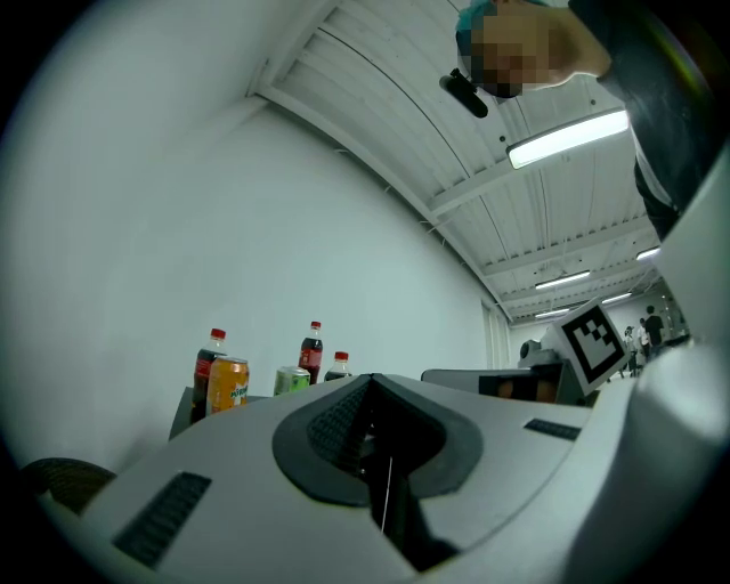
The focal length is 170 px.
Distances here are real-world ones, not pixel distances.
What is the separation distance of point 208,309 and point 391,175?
164.0 centimetres

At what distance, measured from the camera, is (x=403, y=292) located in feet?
4.51

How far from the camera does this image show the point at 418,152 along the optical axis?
51.49 inches

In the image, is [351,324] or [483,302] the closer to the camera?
[351,324]

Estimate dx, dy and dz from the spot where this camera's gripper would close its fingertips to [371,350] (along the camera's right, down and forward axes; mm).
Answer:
(11, 318, 917)

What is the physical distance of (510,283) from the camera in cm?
330.0

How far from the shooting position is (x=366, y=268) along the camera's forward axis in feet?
3.81

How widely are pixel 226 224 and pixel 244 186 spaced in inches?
9.99

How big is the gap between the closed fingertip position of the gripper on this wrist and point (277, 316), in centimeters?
74.1

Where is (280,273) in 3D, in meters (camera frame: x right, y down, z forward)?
(-0.422, -0.083, 0.770)

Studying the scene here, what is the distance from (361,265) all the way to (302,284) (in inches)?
17.08

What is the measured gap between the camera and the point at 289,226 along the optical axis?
849 millimetres

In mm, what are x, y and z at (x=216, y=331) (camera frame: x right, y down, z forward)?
(-296, 80, 267)

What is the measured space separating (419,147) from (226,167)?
1506 millimetres

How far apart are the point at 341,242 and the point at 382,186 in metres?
0.93

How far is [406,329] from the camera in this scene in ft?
4.25

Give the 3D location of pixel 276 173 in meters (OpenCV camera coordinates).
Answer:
(-0.548, -0.698, 0.844)

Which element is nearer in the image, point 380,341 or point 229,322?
point 229,322

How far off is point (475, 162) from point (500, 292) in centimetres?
367.7

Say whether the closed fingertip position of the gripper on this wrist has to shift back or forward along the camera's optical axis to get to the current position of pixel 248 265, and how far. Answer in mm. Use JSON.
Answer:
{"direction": "forward", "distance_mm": 562}

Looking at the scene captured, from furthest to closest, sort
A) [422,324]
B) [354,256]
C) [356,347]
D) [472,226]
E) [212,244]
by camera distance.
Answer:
[472,226] > [422,324] > [354,256] > [356,347] > [212,244]

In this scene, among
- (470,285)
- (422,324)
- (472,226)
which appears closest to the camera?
(422,324)

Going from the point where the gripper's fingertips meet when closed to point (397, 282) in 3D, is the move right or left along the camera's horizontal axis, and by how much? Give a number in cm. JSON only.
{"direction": "right", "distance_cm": 22.5}

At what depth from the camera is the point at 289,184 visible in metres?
0.89

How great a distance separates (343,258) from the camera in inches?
41.46

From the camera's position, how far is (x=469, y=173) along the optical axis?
54.91 inches

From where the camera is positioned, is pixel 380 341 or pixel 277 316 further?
pixel 380 341
